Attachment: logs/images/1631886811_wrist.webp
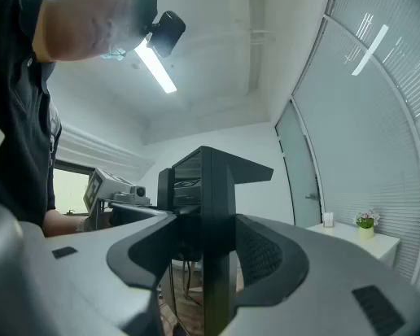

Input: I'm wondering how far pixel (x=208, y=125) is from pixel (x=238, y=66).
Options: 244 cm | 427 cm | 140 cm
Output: 140 cm
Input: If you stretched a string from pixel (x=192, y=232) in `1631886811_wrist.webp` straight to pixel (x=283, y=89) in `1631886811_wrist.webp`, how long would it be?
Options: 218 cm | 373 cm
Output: 218 cm
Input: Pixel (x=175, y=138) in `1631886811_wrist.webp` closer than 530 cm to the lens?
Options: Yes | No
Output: Yes
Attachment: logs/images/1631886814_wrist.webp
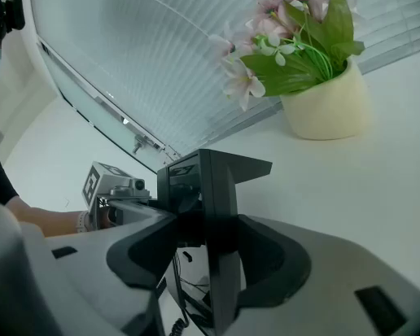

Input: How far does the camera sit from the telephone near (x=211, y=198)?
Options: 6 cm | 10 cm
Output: 10 cm
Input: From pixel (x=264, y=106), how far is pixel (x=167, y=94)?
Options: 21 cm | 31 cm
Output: 31 cm
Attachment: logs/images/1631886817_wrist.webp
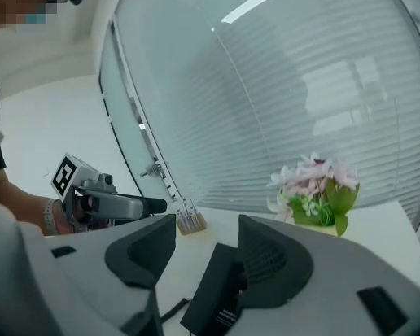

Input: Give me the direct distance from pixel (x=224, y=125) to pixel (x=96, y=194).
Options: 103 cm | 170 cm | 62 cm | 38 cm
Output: 38 cm
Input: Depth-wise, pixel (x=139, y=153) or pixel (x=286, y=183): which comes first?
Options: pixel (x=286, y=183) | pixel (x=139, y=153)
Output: pixel (x=286, y=183)
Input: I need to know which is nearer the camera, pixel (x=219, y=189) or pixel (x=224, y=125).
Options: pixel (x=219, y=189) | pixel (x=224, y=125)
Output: pixel (x=224, y=125)
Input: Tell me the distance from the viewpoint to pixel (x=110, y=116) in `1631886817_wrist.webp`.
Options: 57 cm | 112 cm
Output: 112 cm
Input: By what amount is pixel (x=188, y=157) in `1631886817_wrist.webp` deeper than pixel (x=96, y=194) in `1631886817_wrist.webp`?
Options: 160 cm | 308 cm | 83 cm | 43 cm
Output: 43 cm
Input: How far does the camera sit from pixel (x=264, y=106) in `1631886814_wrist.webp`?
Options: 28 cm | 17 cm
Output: 28 cm
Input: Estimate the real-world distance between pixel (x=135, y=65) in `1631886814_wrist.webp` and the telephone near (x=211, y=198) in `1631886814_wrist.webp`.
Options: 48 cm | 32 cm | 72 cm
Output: 48 cm
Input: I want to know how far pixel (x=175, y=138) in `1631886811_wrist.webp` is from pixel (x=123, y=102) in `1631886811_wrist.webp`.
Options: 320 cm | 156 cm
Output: 156 cm
